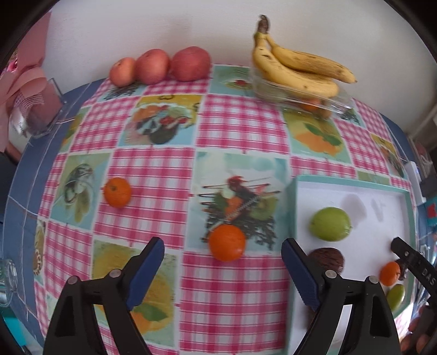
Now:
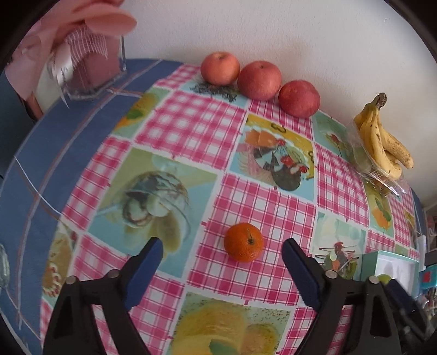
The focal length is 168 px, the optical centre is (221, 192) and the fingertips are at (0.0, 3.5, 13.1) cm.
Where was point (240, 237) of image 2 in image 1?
[107, 189]
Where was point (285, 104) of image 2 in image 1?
[175, 75]
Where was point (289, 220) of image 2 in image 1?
[165, 167]
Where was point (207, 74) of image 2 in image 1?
[113, 82]
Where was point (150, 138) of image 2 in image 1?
[77, 146]
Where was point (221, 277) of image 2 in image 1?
[112, 224]
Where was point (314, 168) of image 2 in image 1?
[197, 116]
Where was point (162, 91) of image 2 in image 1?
[86, 109]
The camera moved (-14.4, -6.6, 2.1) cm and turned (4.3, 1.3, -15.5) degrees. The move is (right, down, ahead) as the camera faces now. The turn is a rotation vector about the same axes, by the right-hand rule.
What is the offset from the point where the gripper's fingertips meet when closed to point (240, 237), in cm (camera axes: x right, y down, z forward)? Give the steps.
Match in image 1: (107, 189)
Lens distortion: too large to triangulate
Depth ≈ 13.6 cm
Right of the camera ≈ 1.6 cm
Down from the camera ≈ 3.8 cm
From the fingertips = (right, down, depth) - fingertips = (1.6, 3.8, 13.6) - (0.0, 3.5, 13.1) = (1.6, 0.3, 0.5) cm
Between the fingers? yes
